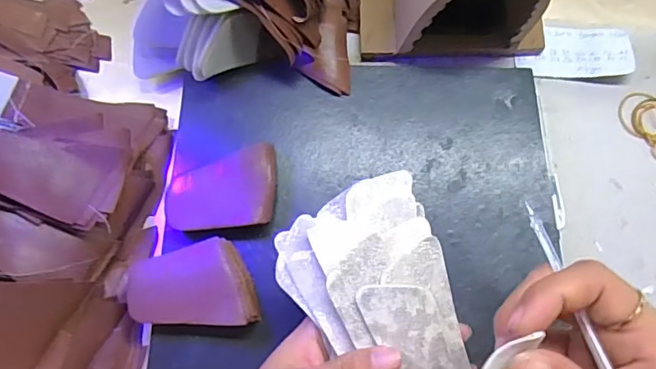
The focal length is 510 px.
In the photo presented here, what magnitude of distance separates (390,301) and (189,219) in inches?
6.94

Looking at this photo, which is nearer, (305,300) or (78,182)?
(305,300)

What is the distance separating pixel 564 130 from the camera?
43.5cm

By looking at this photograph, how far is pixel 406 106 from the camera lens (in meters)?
0.425

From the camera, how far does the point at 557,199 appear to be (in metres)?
0.417

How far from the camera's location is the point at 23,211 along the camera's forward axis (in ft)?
1.172

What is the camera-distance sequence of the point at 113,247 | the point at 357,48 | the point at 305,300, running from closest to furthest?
the point at 305,300
the point at 113,247
the point at 357,48

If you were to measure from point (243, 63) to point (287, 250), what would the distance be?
18.9 centimetres

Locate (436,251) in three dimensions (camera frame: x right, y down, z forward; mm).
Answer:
(63, 38, 293)

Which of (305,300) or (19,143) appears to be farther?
(19,143)

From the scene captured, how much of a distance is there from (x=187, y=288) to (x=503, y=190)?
0.251 meters

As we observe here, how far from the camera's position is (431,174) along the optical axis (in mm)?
408

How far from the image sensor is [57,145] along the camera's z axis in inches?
14.68

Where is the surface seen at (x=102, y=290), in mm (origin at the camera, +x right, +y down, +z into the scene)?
(-168, 79, 393)

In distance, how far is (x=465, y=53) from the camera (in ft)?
1.510

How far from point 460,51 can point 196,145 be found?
0.249 m

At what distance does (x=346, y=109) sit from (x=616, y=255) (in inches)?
9.88

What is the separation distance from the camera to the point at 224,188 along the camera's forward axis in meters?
0.396

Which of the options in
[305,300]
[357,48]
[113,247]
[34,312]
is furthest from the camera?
[357,48]

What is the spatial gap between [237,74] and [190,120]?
5.5 centimetres

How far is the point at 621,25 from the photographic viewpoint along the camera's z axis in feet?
1.543

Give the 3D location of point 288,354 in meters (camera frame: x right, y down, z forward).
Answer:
(-0.022, 0.096, 0.296)
